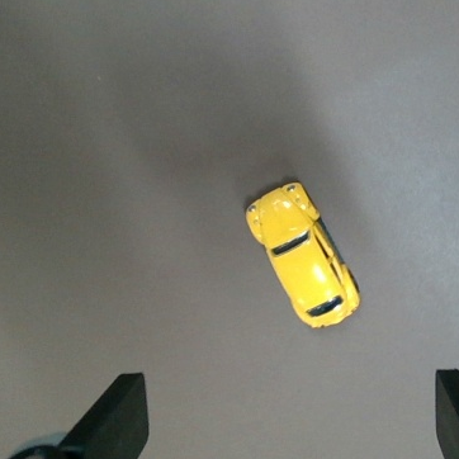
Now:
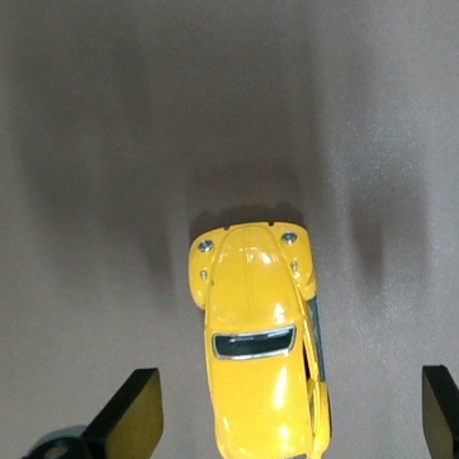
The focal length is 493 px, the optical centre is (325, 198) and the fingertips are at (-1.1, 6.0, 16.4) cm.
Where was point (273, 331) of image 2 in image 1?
[299, 235]
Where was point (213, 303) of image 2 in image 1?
[265, 233]
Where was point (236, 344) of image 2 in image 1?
[282, 248]
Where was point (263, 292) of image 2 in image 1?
[288, 219]
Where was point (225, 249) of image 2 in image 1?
[262, 206]
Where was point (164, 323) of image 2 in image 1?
[243, 254]
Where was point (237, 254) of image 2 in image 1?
[270, 206]
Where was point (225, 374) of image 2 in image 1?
[281, 263]
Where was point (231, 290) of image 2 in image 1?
[272, 224]
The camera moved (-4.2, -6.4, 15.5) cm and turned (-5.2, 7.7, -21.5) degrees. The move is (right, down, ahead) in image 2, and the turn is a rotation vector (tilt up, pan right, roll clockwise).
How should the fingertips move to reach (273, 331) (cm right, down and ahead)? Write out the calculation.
Match in image 1: (299, 235)
Lens distortion: small
With the camera's turn undone = (299, 235) rotated by (5.2, -7.7, 21.5) degrees = (230, 167)
Parallax in y = 167 - 331 = -164 px
Pixels from centre = 167 - 198 = -31 px
Depth = (focal length · move down - pixels from centre · move ahead) / parallax = (493 · (-6.4) - (-31) · 15.5) / (-164) = (-3155.2 - (-480.5)) / (-164) = -2674.7 / (-164) = 16.3 cm
Right of the camera = (x - centre x) · depth / focal length = (273 - 325) · 16.3 / 493 = -1.7 cm
Down from the camera = (y - centre y) · depth / focal length = (331 - 198) · 16.3 / 493 = 4.4 cm
From the fingertips = (right, down, depth) - fingertips = (-1.7, 4.4, 16.3) - (-1.1, 6.0, 16.4) = (-0.6, -1.6, -0.1) cm
Between the fingers? maybe
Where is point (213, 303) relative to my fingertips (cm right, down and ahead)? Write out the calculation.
Match in image 1: (265, 233)
Lens distortion: small
With the camera's turn undone = (265, 233) rotated by (5.2, -7.7, 21.5) degrees = (197, 152)
Parallax in y = 152 - 303 = -151 px
Pixels from centre = 152 - 198 = -46 px
Depth = (focal length · move down - pixels from centre · move ahead) / parallax = (493 · (-6.4) - (-46) · 15.5) / (-151) = (-3155.2 - (-713)) / (-151) = -2442.2 / (-151) = 16.2 cm
Right of the camera = (x - centre x) · depth / focal length = (213 - 325) · 16.2 / 493 = -3.7 cm
Down from the camera = (y - centre y) · depth / focal length = (303 - 198) · 16.2 / 493 = 3.5 cm
From the fingertips = (right, down, depth) - fingertips = (-3.7, 3.5, 16.2) - (-1.1, 6.0, 16.4) = (-2.6, -2.5, -0.2) cm
Between the fingers? no
